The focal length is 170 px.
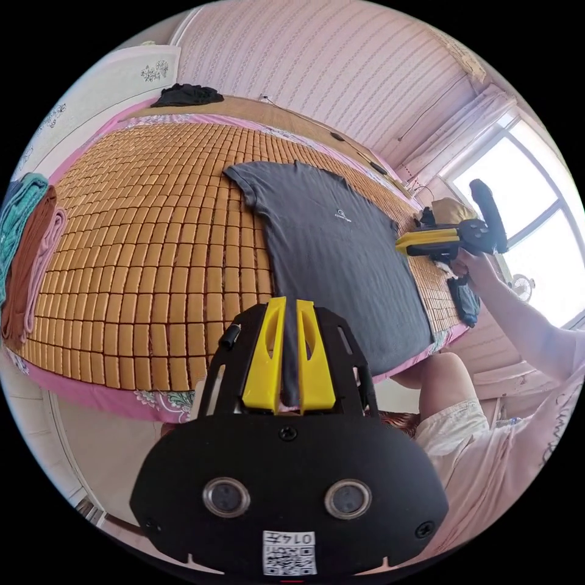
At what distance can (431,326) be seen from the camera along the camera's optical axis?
599mm

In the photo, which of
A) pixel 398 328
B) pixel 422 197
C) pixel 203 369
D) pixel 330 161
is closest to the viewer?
pixel 203 369

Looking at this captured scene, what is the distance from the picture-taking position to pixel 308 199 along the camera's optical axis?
0.53 metres

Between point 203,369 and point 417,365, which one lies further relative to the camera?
point 417,365

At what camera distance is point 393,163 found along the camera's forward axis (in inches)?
81.52

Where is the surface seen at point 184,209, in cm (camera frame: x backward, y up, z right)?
(-32.2, 20.7, -26.2)

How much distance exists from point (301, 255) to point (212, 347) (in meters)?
0.29

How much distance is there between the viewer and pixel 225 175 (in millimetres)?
420

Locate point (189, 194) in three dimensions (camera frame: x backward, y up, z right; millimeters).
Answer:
(-345, 267, -274)

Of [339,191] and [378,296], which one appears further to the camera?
[339,191]

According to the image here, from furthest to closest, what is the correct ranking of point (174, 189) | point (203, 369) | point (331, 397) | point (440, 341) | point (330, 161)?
1. point (330, 161)
2. point (440, 341)
3. point (174, 189)
4. point (203, 369)
5. point (331, 397)

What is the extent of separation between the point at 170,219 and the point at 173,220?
0.040ft

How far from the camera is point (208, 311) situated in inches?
10.87

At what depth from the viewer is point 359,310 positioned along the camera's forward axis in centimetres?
42.4

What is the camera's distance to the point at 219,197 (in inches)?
15.09

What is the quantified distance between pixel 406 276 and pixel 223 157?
2.757 feet

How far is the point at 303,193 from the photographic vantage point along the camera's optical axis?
53.8 centimetres

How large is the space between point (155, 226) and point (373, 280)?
605mm

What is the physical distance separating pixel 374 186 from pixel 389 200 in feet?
0.48

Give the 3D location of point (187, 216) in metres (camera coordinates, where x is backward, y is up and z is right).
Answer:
(-0.321, 0.187, -0.247)

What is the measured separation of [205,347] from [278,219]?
0.35m

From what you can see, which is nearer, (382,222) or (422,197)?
(382,222)

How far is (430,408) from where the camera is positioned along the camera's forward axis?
16.54 inches
